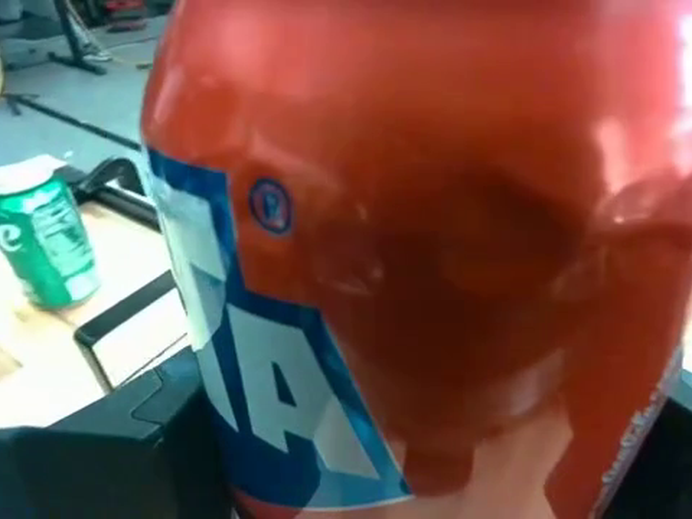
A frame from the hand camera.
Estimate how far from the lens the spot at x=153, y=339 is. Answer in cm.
20.0cm.
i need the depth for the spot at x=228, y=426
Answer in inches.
Close to 2.6in.
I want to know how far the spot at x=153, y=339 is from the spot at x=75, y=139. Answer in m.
That's roughly 3.280m.
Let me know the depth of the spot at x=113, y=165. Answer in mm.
It's 610mm away.
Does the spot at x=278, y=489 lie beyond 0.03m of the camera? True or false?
true
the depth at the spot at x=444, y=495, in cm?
I'd estimate 6.1cm.
